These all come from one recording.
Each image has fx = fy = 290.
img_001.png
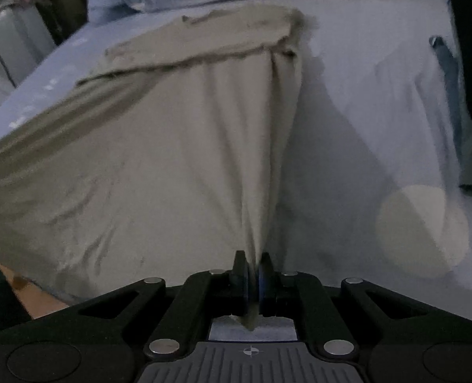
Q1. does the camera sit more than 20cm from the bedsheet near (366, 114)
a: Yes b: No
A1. a

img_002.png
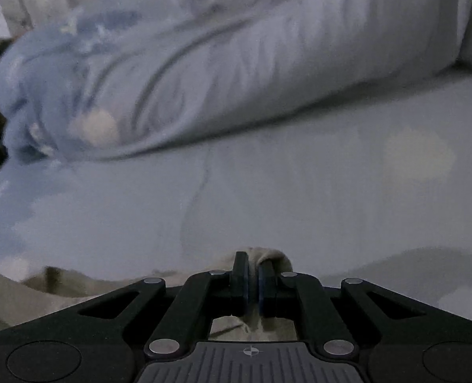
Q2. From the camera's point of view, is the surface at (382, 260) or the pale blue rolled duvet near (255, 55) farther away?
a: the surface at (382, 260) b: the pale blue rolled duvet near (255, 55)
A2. b

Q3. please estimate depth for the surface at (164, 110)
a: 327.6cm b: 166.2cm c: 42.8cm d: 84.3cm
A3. c

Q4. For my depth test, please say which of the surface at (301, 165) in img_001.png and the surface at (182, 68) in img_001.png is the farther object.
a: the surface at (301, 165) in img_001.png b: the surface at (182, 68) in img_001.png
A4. b

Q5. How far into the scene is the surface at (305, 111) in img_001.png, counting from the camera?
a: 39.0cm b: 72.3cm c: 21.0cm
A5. a

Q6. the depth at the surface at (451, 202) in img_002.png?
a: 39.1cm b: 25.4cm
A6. b

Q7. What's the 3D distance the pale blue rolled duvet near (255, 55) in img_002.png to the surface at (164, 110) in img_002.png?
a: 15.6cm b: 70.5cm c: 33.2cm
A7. a

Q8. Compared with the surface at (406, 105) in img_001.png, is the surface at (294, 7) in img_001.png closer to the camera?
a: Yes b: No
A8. b

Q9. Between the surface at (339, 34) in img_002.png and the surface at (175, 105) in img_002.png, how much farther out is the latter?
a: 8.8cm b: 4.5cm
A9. a

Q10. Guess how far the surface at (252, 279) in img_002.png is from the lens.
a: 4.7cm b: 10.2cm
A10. b

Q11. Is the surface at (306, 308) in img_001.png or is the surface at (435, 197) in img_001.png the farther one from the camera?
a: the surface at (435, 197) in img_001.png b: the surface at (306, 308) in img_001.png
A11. a

